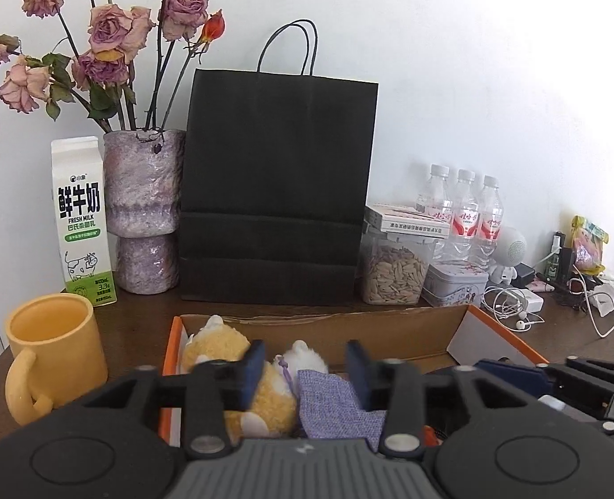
- Q: distance between the plain white wall near x=463, y=79 and the tan-and-white plush toy near x=218, y=347?
- 62.0 cm
- Say the depth of the white-and-green milk carton near x=83, y=222.
- 36.2 cm
- Looking at this photo, what's the depth of the yellow ceramic mug near x=54, y=350?
- 20.4 cm
- Tell me the distance from the viewpoint to the tall black paper carrier bag near x=278, y=187.
- 44.2 cm
- checking depth order, the tan-and-white plush toy near x=218, y=347 or the plain white wall near x=463, y=79 nearer the camera?
- The tan-and-white plush toy
- Need depth of the point at x=444, y=7 from the camera.
- 47.8 cm
- which is deeper the point at x=482, y=414 or the point at x=351, y=73
- The point at x=351, y=73
- Tell me the distance from the viewpoint to the point at x=403, y=175.
- 57.4 cm
